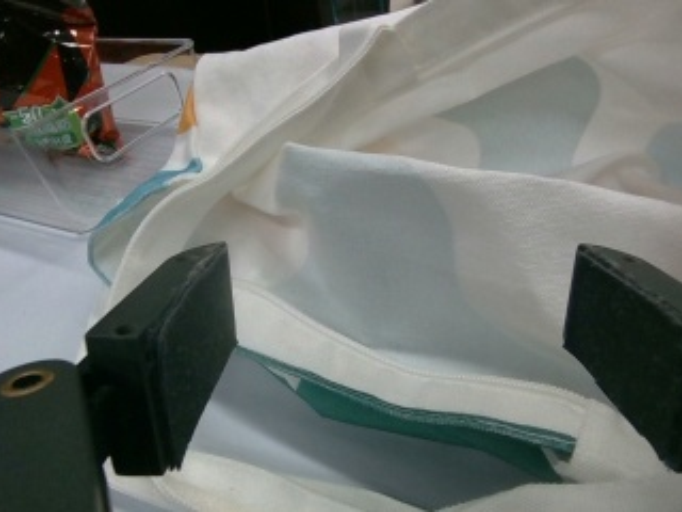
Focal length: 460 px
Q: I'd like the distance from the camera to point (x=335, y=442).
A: The depth is 18 centimeters.
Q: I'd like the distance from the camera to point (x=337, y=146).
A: The depth is 23 centimeters.
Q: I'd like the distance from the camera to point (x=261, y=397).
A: The depth is 20 centimeters.
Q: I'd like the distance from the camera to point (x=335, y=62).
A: The depth is 22 centimeters.
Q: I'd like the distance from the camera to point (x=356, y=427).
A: The depth is 18 centimeters.
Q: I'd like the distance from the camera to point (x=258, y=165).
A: The depth is 22 centimeters.
